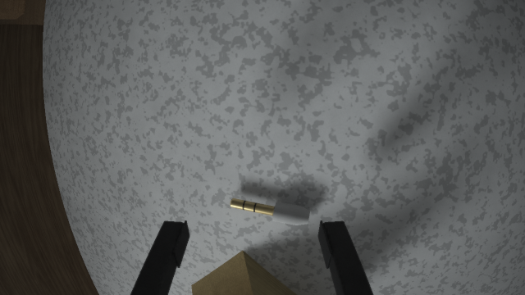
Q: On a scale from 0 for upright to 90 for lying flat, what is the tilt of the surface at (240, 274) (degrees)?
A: About 37°
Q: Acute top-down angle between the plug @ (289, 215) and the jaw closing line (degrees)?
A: About 4°
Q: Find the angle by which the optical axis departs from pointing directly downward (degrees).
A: About 22°
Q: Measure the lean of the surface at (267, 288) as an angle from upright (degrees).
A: About 0°
